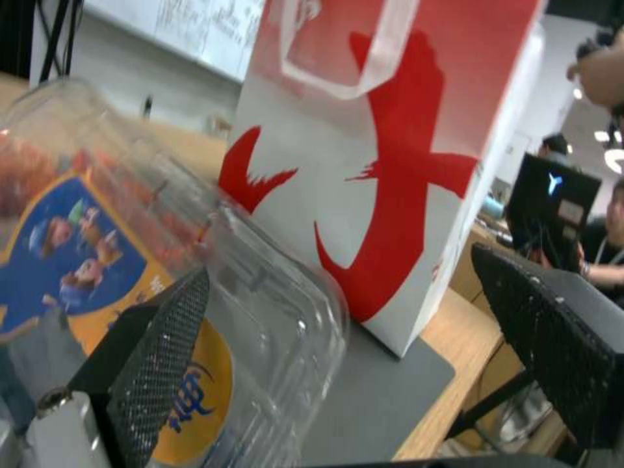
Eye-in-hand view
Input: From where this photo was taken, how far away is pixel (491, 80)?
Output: 0.258 m, roughly.
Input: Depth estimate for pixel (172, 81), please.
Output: Pixel (172, 81) sits about 2.596 m away.
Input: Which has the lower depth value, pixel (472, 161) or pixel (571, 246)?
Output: The nearer one is pixel (472, 161).
